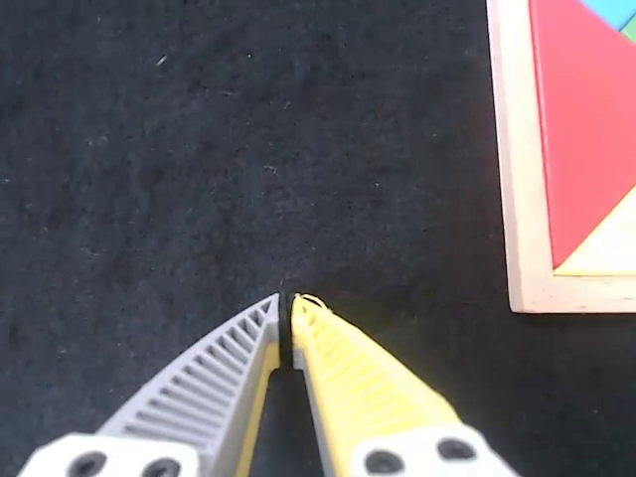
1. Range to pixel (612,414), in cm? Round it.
Around 13 cm.
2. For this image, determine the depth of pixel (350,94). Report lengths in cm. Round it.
Around 15 cm.
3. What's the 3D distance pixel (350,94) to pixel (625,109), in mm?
Around 85 mm.
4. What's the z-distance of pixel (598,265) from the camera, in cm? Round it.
Around 13 cm.
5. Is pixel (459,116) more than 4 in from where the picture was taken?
Yes.
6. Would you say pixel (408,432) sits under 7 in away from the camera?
Yes.
